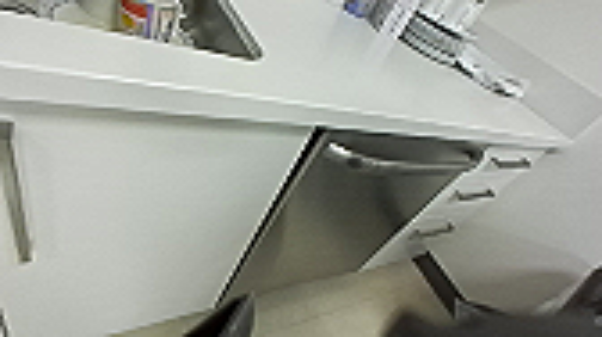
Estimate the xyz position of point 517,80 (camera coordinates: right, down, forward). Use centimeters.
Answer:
(85.8, -34.9, 128.6)

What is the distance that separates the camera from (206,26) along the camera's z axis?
2.265ft

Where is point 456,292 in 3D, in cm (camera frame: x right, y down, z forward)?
(72.9, 57.8, 152.1)

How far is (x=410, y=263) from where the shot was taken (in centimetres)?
173.9

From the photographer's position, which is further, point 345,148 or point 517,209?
point 517,209

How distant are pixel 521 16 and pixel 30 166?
163.5cm

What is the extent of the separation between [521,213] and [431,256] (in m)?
0.470

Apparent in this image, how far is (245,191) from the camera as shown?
2.089 ft

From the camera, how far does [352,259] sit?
1250 mm

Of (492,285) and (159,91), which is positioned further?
(492,285)

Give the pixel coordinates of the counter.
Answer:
(342,80)

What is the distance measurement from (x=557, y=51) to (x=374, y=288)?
120.3 cm

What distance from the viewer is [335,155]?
0.622 meters

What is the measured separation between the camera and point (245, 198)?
0.657 metres

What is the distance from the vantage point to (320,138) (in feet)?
1.943

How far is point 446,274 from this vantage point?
1.562m

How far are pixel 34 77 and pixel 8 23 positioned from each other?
8.1cm

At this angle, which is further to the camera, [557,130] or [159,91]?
[557,130]
